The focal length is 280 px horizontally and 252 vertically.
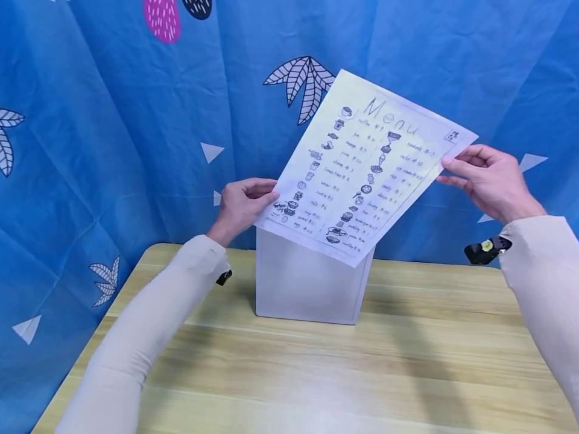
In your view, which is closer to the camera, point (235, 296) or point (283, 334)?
point (283, 334)

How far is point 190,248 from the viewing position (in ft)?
1.24

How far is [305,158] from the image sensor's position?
45.8cm

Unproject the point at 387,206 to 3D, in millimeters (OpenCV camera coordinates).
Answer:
(158, -19, 480)

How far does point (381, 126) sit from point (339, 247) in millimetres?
231

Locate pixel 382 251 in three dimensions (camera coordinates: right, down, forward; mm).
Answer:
(252, 106, 811)

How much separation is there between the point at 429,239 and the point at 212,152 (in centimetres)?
59.0

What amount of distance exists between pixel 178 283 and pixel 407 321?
535mm

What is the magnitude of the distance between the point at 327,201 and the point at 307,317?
0.33 meters

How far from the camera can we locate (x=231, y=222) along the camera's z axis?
0.41m

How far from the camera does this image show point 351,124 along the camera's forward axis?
1.426ft

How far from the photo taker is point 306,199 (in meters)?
0.49

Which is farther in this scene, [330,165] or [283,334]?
[283,334]

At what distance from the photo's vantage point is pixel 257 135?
569 millimetres

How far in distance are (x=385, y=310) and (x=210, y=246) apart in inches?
19.51

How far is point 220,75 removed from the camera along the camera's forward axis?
1.609 feet

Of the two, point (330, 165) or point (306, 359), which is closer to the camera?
point (330, 165)

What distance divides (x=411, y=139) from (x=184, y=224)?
60.0cm

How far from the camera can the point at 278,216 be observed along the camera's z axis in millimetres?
497

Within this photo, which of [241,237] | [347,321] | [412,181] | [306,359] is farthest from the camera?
[241,237]

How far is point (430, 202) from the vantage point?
65.8cm

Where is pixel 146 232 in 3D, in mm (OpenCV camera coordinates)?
(-424, 51, 808)

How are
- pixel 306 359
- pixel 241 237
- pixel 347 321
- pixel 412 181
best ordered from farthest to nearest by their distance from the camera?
pixel 241 237, pixel 347 321, pixel 306 359, pixel 412 181
